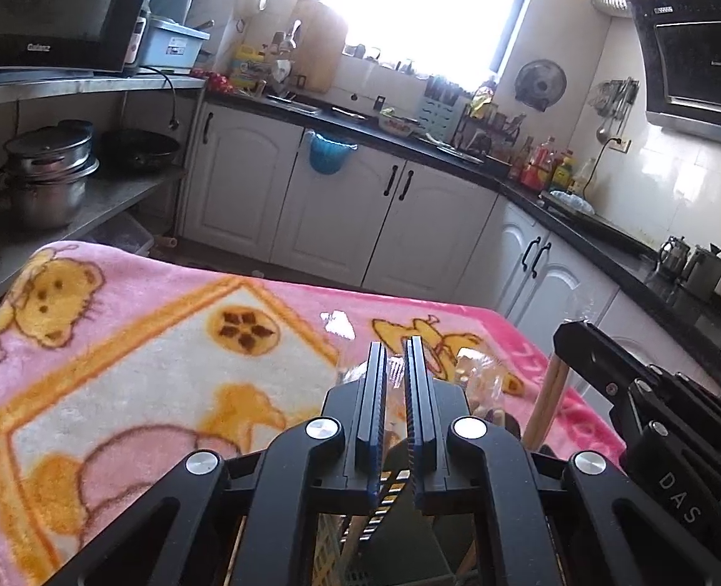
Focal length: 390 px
From the lens, point (286, 235) is about 153.8 centimeters away.
Of point (356, 38) and point (386, 328), the more distant from the viewpoint is point (356, 38).
Seen from the camera, point (627, 305) lies at a depth of 71.8 centimeters.
Depth comparison of point (77, 197) and point (383, 55): the farther is point (383, 55).
Measured from the camera, point (144, 288) is 44.4 centimeters away.
